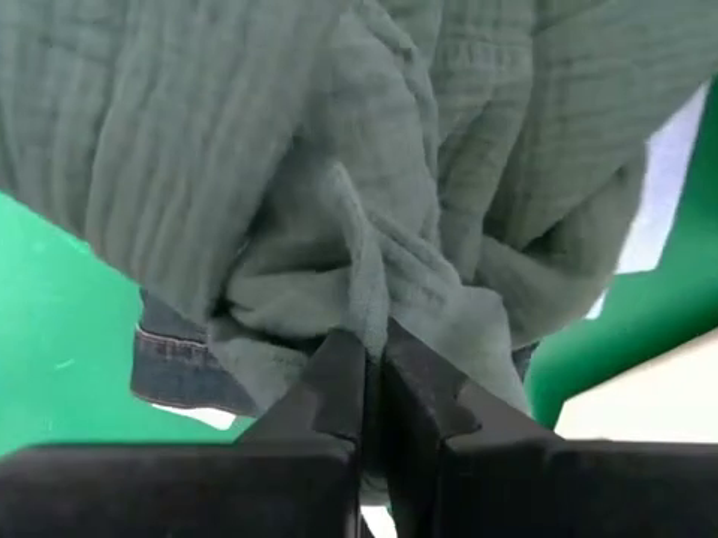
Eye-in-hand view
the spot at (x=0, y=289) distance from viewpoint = 11 in
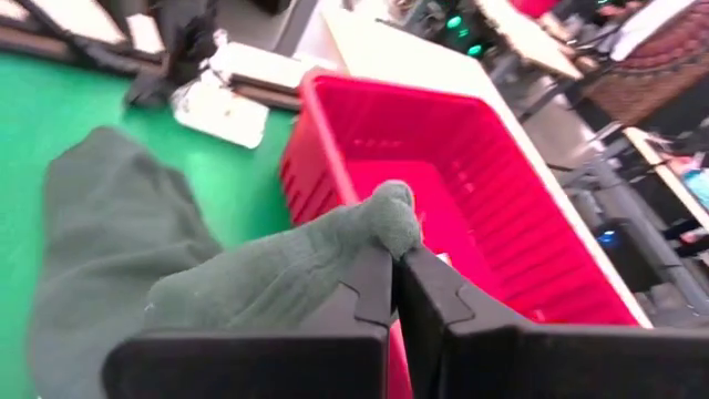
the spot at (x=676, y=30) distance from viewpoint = 139 in
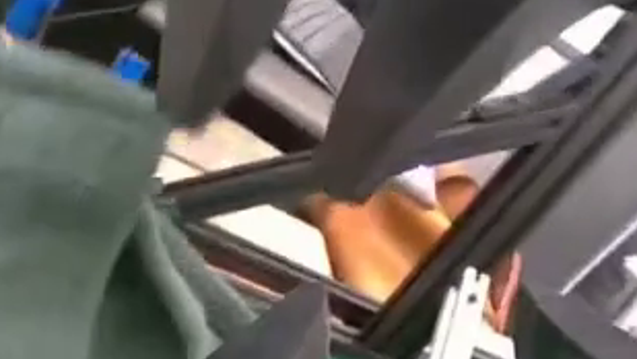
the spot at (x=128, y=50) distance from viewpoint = 27 in
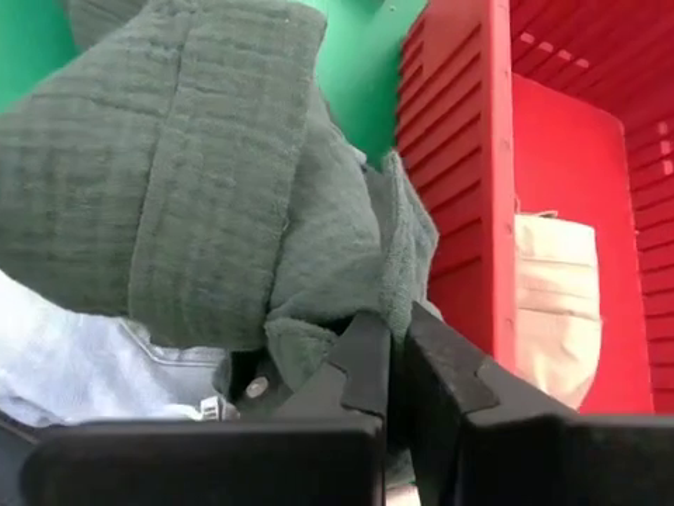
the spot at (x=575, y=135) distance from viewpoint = 26 in
